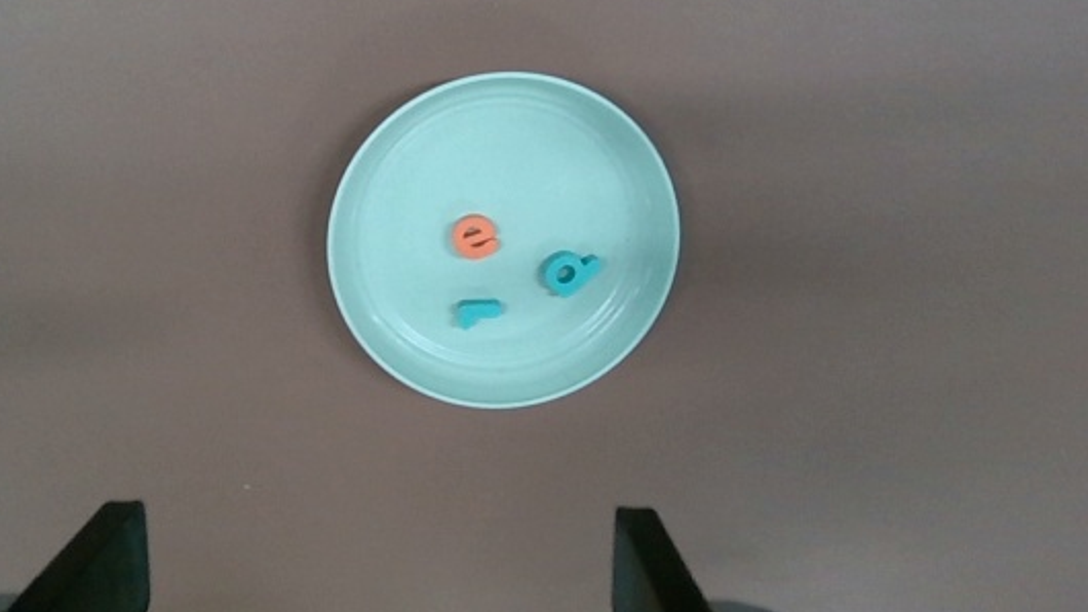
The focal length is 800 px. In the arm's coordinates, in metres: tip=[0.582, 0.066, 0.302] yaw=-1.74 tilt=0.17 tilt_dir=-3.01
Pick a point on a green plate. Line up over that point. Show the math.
Green plate: pixel (395, 202)
Spot straight below the gripper: (388, 196)
Offset right in the image ≈ 0.003 m
Offset up in the image ≈ -0.005 m
Image right, in the arm's axes = (cos(yaw), sin(yaw)) = (cos(-1.74), sin(-1.74)) = (-0.168, -0.986)
Image up, in the arm's axes = (-sin(yaw), cos(yaw)) = (0.986, -0.168)
Move = offset right × image right + offset up × image up = 0.003 × (-0.168, -0.986) + (-0.005) × (0.986, -0.168) = (-0.005, -0.002) m
Target = tip + move = (0.582, 0.066) + (-0.005, -0.002) = (0.577, 0.064) m
Length of the move = √((-0.005)² + (-0.002)²) = 0.005 m
Lined up before the move (within 0.02 m)? 0.005 < 0.02, so yes
